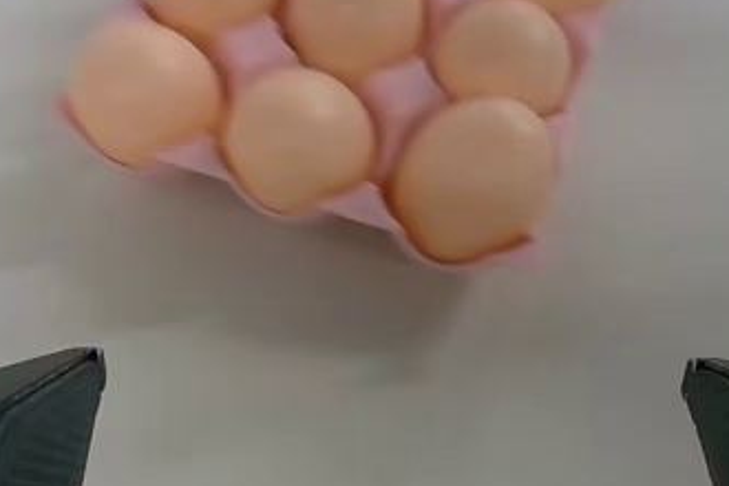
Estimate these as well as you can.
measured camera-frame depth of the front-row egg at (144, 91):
22 cm
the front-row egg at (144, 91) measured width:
4 cm
